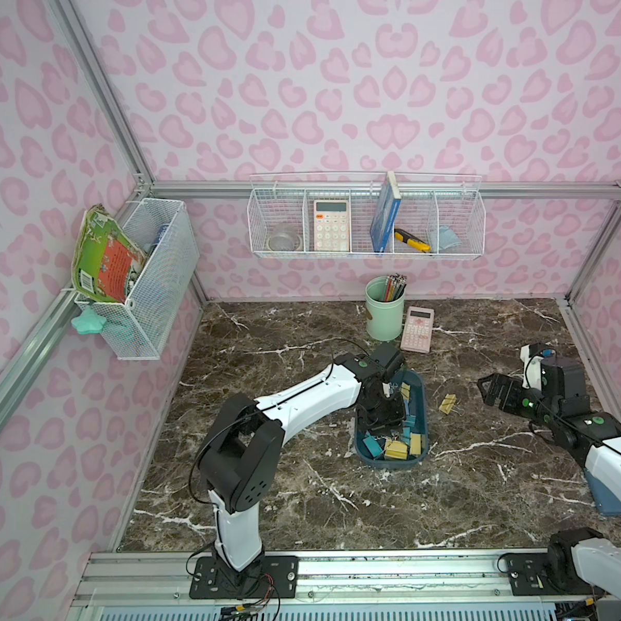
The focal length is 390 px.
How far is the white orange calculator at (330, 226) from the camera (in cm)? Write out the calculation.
Physical size ≈ 12.8 cm
Endpoints: (330, 199), (330, 252)
Size in the image = 252 - 199 = 53 px
Depth = focal length × physical size / size in the image = 390 × 12.8 / 53 = 94.2 cm
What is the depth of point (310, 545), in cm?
78.9
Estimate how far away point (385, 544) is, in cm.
78.9
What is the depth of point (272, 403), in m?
0.52
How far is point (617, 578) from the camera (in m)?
0.55
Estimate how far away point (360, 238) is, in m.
1.02
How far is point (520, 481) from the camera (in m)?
0.87
